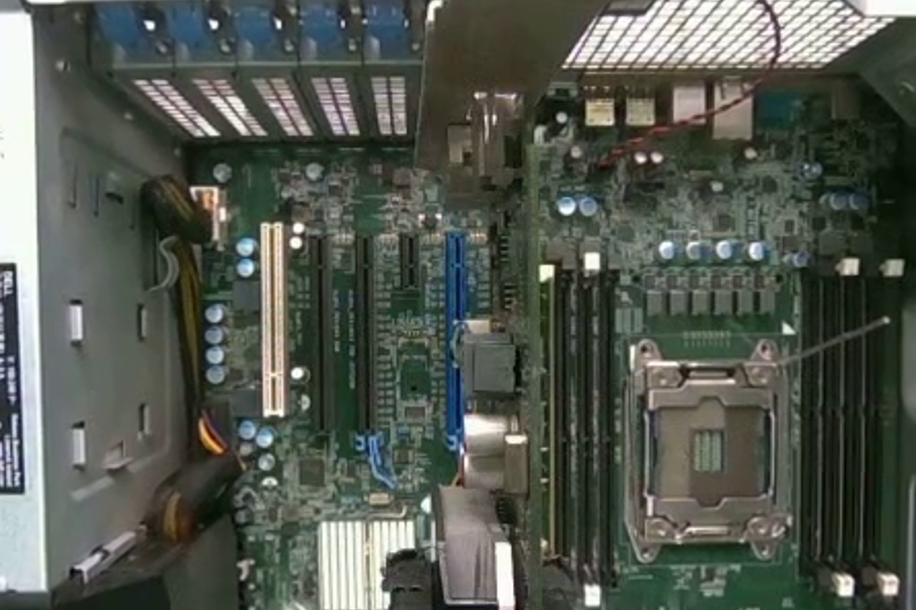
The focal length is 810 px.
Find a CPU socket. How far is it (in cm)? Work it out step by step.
Location: (707, 422)
Edges: (707, 362), (707, 543)
Apparent span = 543 − 362 = 181 px
Actual span ≈ 8.4 cm
Distance = focal length × actual span / apparent span = 810 × 8.4 / 181 = 37.6 cm
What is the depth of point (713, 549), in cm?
37.5
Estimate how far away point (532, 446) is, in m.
0.127
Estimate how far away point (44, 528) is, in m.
0.228
